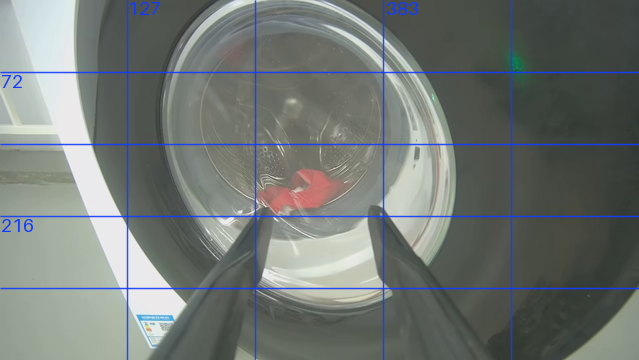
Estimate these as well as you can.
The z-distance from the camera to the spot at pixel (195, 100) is 318 millimetres.
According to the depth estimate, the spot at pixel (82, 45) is 228 millimetres from the camera.
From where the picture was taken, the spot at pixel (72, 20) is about 229 millimetres away.
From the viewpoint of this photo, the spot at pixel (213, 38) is 280 millimetres away.
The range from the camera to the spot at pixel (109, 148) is 269 millimetres.
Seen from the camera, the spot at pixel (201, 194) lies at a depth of 365 millimetres.
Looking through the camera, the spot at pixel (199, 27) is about 268 millimetres away.
